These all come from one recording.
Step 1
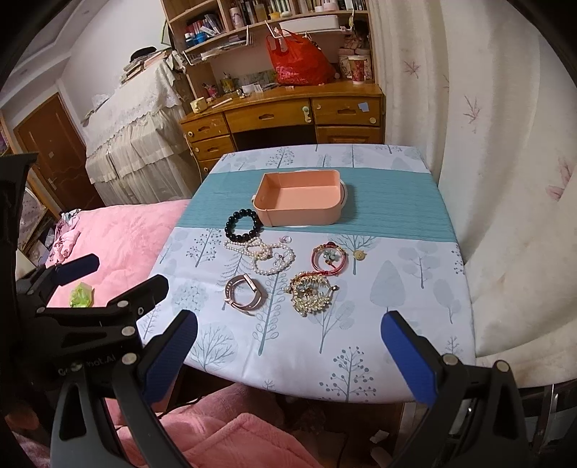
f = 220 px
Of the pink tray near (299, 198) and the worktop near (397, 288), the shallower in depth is the worktop.
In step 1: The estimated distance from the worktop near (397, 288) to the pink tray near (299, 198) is twenty-nine centimetres.
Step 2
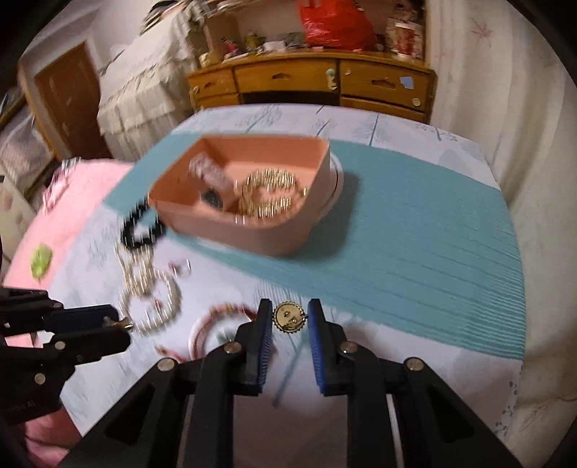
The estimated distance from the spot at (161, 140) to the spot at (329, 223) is forty-six centimetres.
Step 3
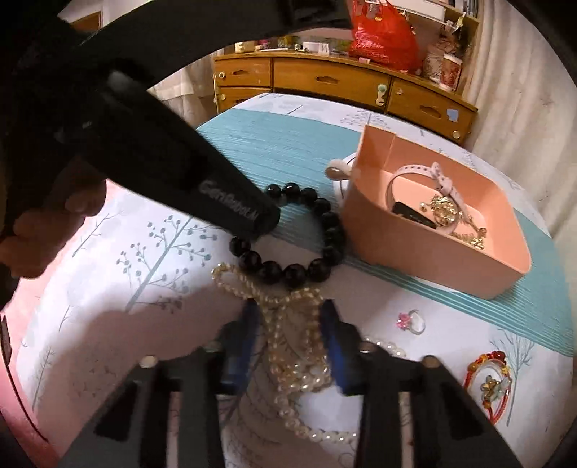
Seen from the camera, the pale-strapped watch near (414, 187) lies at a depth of twenty-one centimetres.
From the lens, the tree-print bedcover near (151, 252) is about sixteen centimetres away.
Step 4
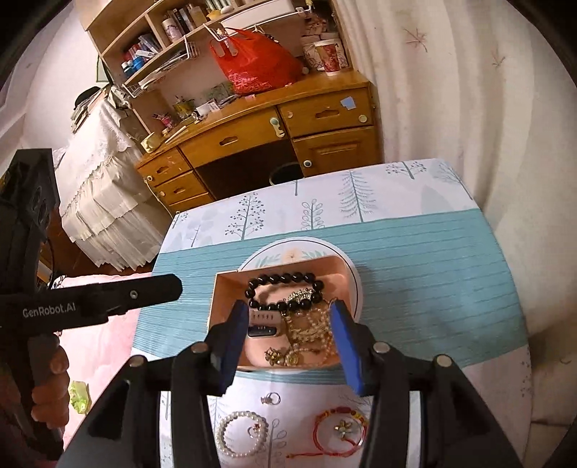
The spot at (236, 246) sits thirty-nine centimetres from the camera.
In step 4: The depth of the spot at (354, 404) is nineteen centimetres.
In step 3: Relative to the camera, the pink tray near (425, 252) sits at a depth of twelve centimetres.
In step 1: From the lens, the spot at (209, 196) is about fifty-nine centimetres away.
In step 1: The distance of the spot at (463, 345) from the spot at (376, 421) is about seventy centimetres.
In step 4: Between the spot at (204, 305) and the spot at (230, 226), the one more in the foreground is the spot at (204, 305).
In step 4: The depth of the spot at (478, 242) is twenty-four centimetres.
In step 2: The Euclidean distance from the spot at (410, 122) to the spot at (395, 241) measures twenty-nine centimetres.
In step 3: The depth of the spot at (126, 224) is seventeen centimetres.
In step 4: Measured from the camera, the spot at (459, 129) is twenty-six centimetres away.
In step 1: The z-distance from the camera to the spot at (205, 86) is one hundred nineteen centimetres.
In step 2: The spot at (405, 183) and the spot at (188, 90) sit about one hundred thirty-seven centimetres from each other.
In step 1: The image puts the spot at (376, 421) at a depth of sixty-four centimetres.
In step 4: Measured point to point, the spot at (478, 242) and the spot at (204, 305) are forty-five centimetres apart.
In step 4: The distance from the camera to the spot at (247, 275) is thirty centimetres.
